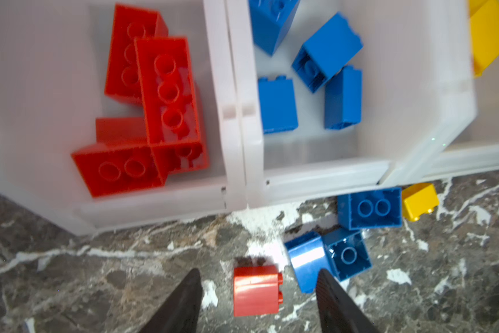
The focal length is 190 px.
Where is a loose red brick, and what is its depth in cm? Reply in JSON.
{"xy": [256, 291], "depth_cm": 16.3}
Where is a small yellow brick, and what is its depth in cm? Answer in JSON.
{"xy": [419, 200], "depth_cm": 17.6}
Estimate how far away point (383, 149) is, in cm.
15.3
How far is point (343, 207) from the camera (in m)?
0.170
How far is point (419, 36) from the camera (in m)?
0.113
